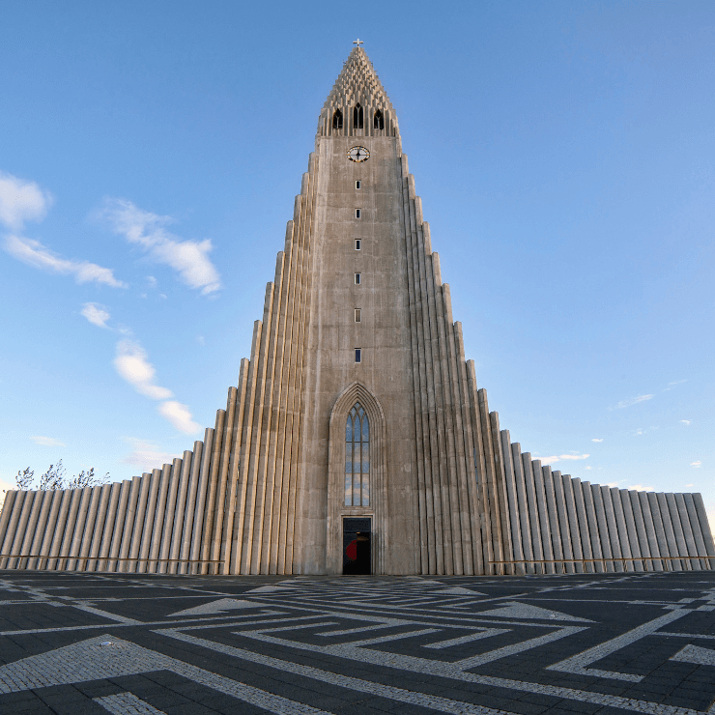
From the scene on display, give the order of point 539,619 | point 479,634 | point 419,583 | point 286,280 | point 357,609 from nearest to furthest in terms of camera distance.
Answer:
point 479,634 < point 539,619 < point 357,609 < point 419,583 < point 286,280

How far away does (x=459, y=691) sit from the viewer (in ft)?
13.3

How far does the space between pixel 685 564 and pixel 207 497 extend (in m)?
29.5

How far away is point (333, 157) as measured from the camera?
38438 mm

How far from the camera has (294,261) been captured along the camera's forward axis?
33.4m

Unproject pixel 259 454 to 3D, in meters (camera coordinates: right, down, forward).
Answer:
(-6.00, 5.94, 28.34)

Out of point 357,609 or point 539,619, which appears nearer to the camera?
point 539,619

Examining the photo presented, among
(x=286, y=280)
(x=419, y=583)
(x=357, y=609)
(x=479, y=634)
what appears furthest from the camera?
(x=286, y=280)

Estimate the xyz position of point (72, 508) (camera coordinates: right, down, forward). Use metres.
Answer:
(-19.01, 10.10, 30.94)

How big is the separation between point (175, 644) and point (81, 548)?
29641 mm

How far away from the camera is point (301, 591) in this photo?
49.2 feet

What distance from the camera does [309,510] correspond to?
28875 millimetres

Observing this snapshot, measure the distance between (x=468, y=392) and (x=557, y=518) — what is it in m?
9.10

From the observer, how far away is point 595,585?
1639 cm

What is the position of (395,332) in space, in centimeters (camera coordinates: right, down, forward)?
(269, -173, 3259)

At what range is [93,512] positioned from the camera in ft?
99.4

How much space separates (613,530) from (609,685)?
28.3 metres

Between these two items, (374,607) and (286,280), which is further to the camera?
(286,280)

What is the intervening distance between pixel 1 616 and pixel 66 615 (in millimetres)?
1024

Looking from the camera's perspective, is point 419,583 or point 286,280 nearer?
point 419,583

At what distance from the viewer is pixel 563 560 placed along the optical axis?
1055 inches

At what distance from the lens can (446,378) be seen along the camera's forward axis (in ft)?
96.7

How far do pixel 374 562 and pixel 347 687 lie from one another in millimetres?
25744
